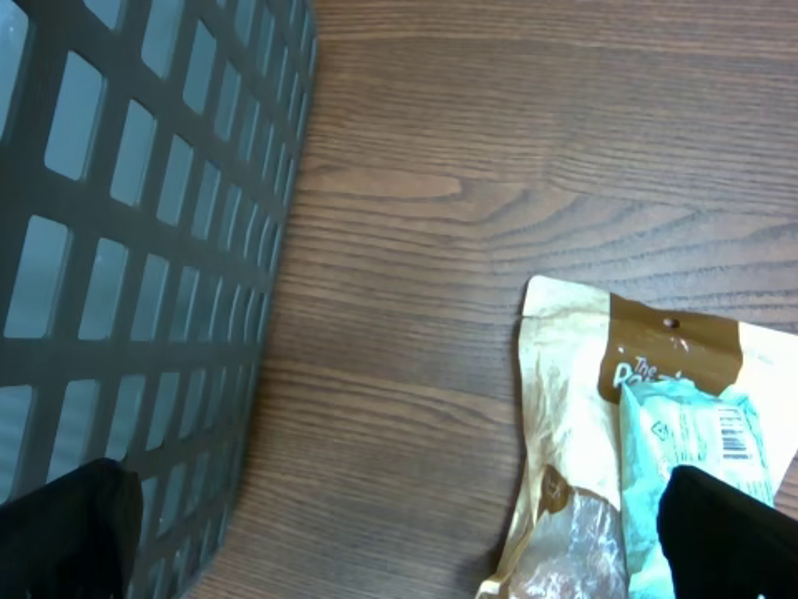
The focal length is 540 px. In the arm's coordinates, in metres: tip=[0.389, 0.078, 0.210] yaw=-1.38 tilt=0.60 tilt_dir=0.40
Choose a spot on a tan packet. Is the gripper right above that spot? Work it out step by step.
Tan packet: at (604, 341)
Where the gripper would land: (440, 408)
Error right in the image ≈ 0.084 m
Error up in the image ≈ 0.037 m
Image right, in the arm's axes = (cos(yaw), sin(yaw)) = (cos(-1.38), sin(-1.38)) = (0.190, -0.982)
Image up, in the arm's axes = (-sin(yaw), cos(yaw)) = (0.982, 0.190)
Move = error right * image right + error up * image up = 0.084 * (0.190, -0.982) + 0.037 * (0.982, 0.190) = (0.052, -0.075) m
New position = tip + move = (0.389, 0.078) + (0.052, -0.075) = (0.441, 0.003) m
Length of the move = sqrt(0.052^2 + (-0.075)^2) = 0.091 m
Lined up (within 0.02 m)? 0.091 >= 0.02, so no
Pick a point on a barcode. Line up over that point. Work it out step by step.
Barcode: at (732, 425)
Where the gripper would land: (440, 408)
Error right in the image ≈ 0.140 m
Error up in the image ≈ -0.004 m
Image right, in the arm's axes = (cos(yaw), sin(yaw)) = (cos(-1.38), sin(-1.38)) = (0.190, -0.982)
Image up, in the arm's axes = (-sin(yaw), cos(yaw)) = (0.982, 0.190)
Move = error right * image right + error up * image up = 0.140 * (0.190, -0.982) + (-0.004) * (0.982, 0.190) = (0.023, -0.138) m
New position = tip + move = (0.389, 0.078) + (0.023, -0.138) = (0.412, -0.060) m
Length of the move = sqrt(0.023^2 + (-0.138)^2) = 0.140 m
Lined up before moving (within 0.02 m)? 0.140 >= 0.02, so no
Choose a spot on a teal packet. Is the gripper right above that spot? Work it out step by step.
Teal packet: at (689, 426)
Where the gripper would land: (440, 408)
Error right in the image ≈ 0.117 m
Error up in the image ≈ -0.003 m
Image right, in the arm's axes = (cos(yaw), sin(yaw)) = (cos(-1.38), sin(-1.38)) = (0.190, -0.982)
Image up, in the arm's axes = (-sin(yaw), cos(yaw)) = (0.982, 0.190)
Move = error right * image right + error up * image up = 0.117 * (0.190, -0.982) + (-0.003) * (0.982, 0.190) = (0.019, -0.115) m
New position = tip + move = (0.389, 0.078) + (0.019, -0.115) = (0.408, -0.037) m
Length of the move = sqrt(0.019^2 + (-0.115)^2) = 0.117 m
Lined up (within 0.02 m)? 0.117 >= 0.02, so no
